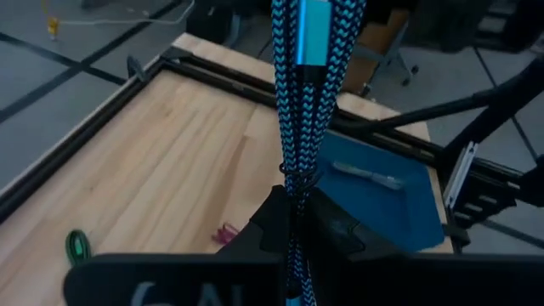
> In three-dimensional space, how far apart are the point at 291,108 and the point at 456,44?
0.11 m
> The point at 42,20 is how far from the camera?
2.16 m
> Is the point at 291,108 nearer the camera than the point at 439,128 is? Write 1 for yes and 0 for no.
1
